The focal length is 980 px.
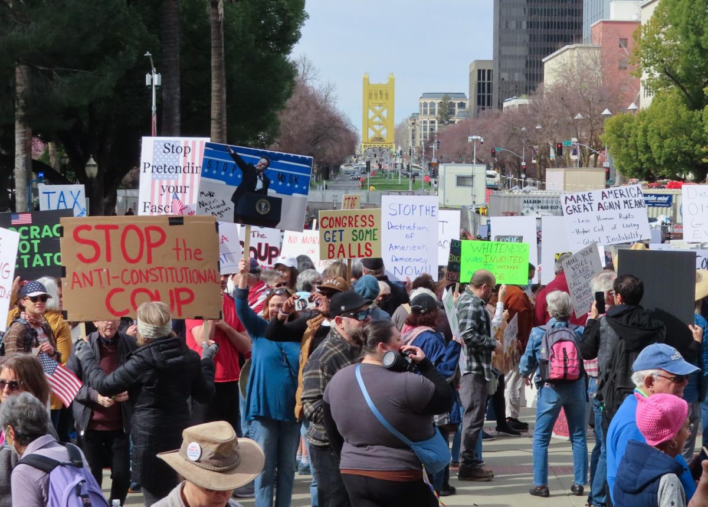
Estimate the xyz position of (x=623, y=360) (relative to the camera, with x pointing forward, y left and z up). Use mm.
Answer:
(6156, -1699, -677)

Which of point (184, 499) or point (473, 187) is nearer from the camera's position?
point (184, 499)

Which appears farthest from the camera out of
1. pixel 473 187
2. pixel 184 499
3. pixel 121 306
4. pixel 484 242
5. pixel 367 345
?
pixel 473 187

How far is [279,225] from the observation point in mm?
7777

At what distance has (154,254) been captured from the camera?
6.21 m

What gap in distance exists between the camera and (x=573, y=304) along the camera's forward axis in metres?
8.83

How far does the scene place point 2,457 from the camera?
406 centimetres

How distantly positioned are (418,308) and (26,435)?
126 inches

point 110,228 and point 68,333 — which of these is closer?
point 110,228

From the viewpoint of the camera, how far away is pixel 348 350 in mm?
5398

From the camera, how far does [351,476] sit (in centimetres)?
470

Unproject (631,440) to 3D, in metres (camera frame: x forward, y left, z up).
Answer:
(4.10, -1.17, -0.79)

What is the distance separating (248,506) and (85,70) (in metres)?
25.3

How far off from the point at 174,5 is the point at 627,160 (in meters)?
42.1

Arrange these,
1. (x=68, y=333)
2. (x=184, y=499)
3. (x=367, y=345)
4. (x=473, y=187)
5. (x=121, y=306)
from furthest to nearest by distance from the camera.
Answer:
(x=473, y=187) → (x=68, y=333) → (x=121, y=306) → (x=367, y=345) → (x=184, y=499)

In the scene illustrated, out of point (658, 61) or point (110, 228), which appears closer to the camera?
point (110, 228)

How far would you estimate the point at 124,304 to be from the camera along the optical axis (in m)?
6.14

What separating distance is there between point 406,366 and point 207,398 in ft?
4.95

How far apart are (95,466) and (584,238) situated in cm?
698

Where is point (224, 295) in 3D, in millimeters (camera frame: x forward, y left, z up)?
(7703, 1022, -331)

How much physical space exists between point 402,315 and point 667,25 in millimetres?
50266

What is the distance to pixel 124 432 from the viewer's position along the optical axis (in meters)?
6.13

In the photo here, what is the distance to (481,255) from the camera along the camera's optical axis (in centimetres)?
1145
